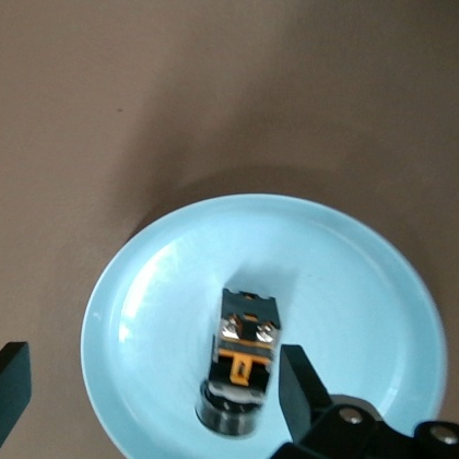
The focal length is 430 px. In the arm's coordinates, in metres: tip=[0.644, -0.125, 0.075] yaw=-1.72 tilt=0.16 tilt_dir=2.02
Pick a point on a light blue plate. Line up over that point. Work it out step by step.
Light blue plate: pixel (157, 302)
Spot straight below the gripper: (178, 300)
Gap right in the image ≈ -0.011 m
Gap up in the image ≈ -0.002 m
Image right, in the arm's axes = (cos(yaw), sin(yaw)) = (cos(-1.72), sin(-1.72)) = (-0.149, -0.989)
Image up, in the arm's axes = (-sin(yaw), cos(yaw)) = (0.989, -0.149)
Move = gap right · image right + gap up · image up = -0.011 · (-0.149, -0.989) + (-0.002) · (0.989, -0.149) = (0.000, 0.011) m
New position = tip + move = (0.644, -0.125) + (0.000, 0.011) = (0.644, -0.114) m
Distance to move = √(0.000² + 0.011²) = 0.011 m
Lined up before moving (within 0.02 m)? 0.011 < 0.02, so yes
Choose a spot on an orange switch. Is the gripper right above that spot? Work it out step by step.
Orange switch: pixel (246, 360)
Spot straight below the gripper: (178, 300)
Gap right in the image ≈ 0.036 m
Gap up in the image ≈ -0.018 m
Image right, in the arm's axes = (cos(yaw), sin(yaw)) = (cos(-1.72), sin(-1.72)) = (-0.149, -0.989)
Image up, in the arm's axes = (-sin(yaw), cos(yaw)) = (0.989, -0.149)
Move = gap right · image right + gap up · image up = 0.036 · (-0.149, -0.989) + (-0.018) · (0.989, -0.149) = (-0.023, -0.033) m
New position = tip + move = (0.644, -0.125) + (-0.023, -0.033) = (0.621, -0.158) m
Distance to move = √((-0.023)² + (-0.033)²) = 0.040 m
Lined up (within 0.02 m)? 0.040 ≥ 0.02, so no
